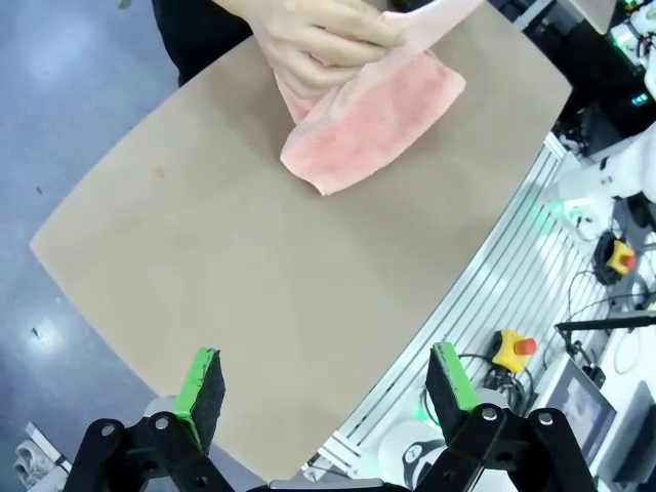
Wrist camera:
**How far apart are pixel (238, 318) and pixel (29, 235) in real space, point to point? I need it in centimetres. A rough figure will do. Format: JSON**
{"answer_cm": 137}

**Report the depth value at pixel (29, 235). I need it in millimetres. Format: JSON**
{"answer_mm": 1253}

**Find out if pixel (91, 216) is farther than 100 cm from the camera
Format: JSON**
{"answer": false}

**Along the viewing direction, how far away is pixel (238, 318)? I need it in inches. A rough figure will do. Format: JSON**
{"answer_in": 22}

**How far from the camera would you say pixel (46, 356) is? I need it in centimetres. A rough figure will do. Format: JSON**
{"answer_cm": 120}

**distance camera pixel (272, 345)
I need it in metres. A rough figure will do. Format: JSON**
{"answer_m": 0.56}

